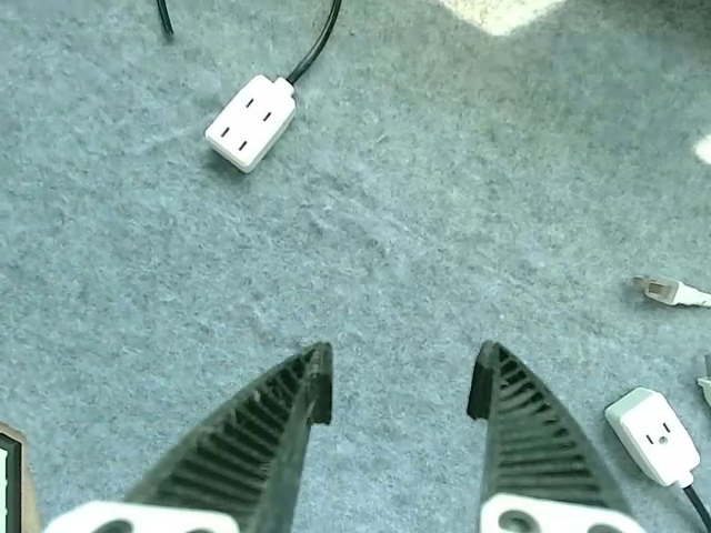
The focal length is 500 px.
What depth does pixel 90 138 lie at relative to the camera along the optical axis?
289mm

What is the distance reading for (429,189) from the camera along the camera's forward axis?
301 millimetres

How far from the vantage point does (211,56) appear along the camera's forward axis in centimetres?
29.8

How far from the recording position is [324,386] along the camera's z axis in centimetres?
11.9

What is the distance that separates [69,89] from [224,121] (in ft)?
0.324

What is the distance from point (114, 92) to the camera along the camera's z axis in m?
0.292

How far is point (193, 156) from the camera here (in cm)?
29.3

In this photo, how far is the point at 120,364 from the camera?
28.1cm

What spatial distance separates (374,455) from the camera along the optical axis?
288 mm

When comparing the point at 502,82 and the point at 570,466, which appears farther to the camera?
the point at 502,82

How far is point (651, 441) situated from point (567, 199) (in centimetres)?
14.6

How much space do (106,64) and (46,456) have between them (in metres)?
0.224

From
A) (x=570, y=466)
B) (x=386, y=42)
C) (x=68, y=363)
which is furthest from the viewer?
(x=386, y=42)

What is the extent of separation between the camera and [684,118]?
318 mm

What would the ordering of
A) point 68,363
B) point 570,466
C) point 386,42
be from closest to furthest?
1. point 570,466
2. point 68,363
3. point 386,42

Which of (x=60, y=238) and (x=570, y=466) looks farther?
(x=60, y=238)

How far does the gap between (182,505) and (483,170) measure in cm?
26.5

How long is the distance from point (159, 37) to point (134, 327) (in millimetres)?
170

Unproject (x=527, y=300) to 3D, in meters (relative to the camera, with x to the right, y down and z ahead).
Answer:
(0.095, 0.020, 0.301)

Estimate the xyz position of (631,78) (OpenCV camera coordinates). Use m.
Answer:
(0.166, -0.120, 0.317)

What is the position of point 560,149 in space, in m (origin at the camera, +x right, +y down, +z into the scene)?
(0.118, -0.073, 0.310)

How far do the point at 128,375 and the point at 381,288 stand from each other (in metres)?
0.151

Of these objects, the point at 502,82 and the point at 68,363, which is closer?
the point at 68,363
